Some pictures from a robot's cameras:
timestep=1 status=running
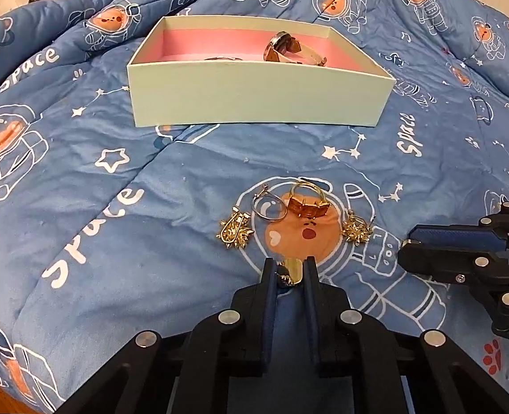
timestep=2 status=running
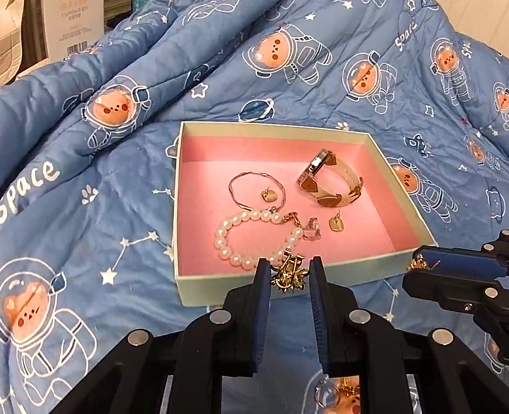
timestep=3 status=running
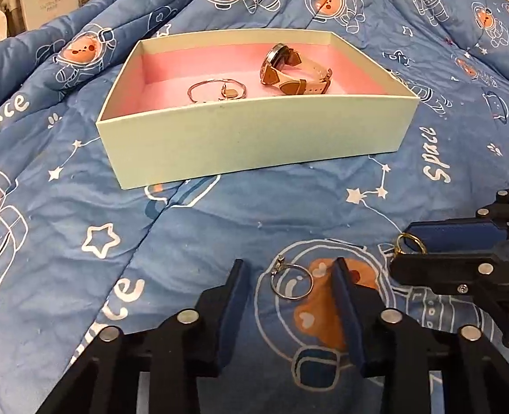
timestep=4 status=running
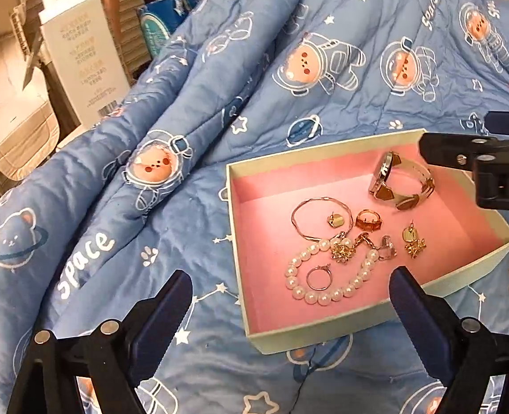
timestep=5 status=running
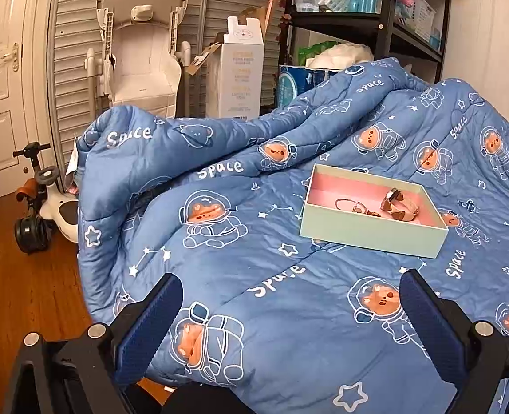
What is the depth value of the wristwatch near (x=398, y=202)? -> Depth: 42.0 centimeters.
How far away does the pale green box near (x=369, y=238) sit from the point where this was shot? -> It's 32.4 centimeters away.
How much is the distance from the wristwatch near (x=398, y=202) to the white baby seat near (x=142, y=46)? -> Around 136.7 centimeters.
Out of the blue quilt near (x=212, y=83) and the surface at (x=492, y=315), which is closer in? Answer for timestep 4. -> The surface at (x=492, y=315) is closer to the camera.
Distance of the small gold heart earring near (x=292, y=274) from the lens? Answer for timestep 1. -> Depth: 12.0 centimeters.
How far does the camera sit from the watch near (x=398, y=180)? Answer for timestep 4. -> About 24.4 centimeters from the camera.
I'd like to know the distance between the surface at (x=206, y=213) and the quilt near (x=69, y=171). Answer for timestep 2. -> roughly 13.2 centimeters
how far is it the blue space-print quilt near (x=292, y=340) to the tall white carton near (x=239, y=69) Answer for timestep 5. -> Roughly 64.7 centimeters.
